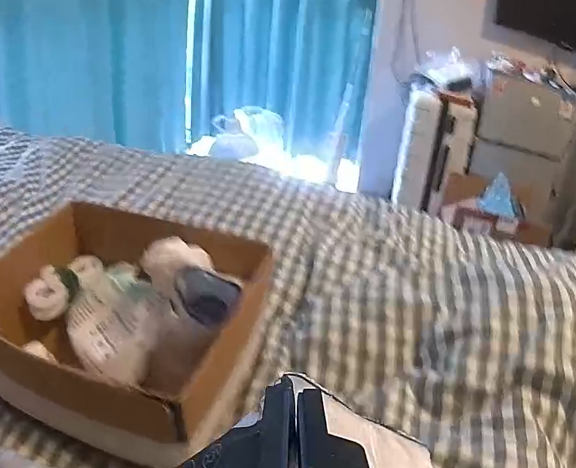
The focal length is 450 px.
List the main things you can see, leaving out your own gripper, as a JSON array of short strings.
["open box with assorted items", "checked bedding", "blue curtains", "white suitcase-like object", "grey cabinet-like unit", "box with a blue item in it", "dark screen on the wall", "pale plastic bag by the window"]

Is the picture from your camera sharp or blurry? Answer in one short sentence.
The picture is rather blurry, as if the camera was moving.

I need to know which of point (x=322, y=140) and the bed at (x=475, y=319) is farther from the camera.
point (x=322, y=140)

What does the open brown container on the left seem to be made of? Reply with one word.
Cardboard

